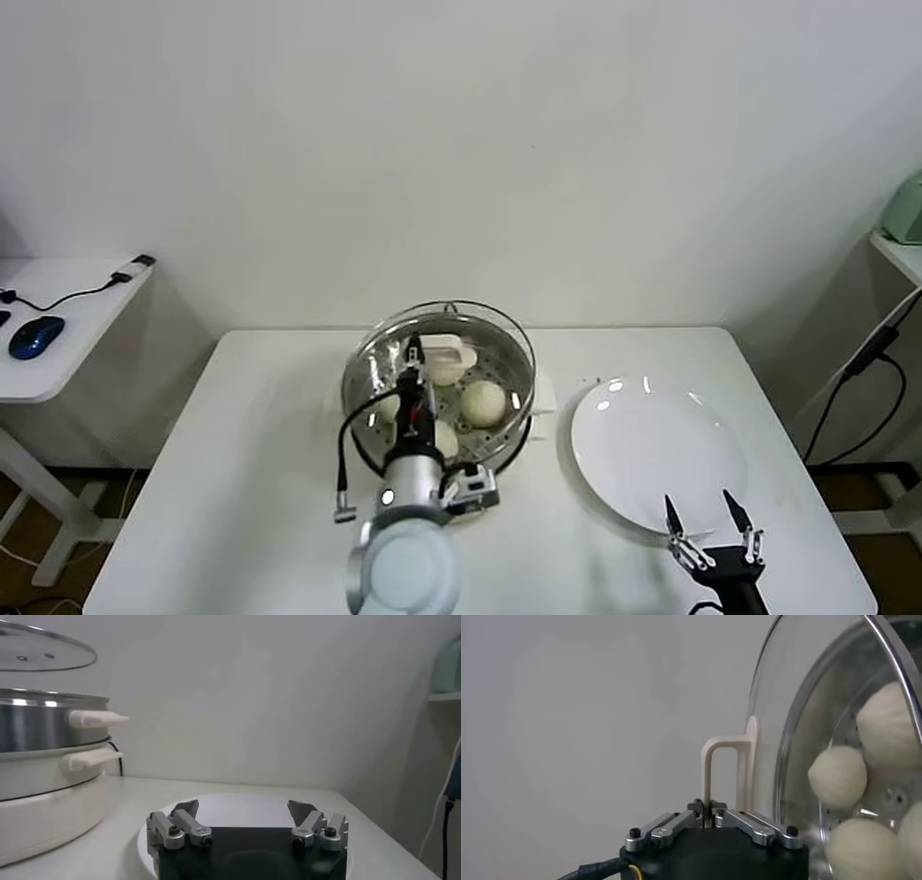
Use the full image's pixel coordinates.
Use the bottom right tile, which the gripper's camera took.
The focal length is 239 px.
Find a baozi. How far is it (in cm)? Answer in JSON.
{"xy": [837, 774], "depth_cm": 27.9}
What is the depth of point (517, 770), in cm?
58.4
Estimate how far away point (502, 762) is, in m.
0.585
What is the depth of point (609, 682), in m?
0.544
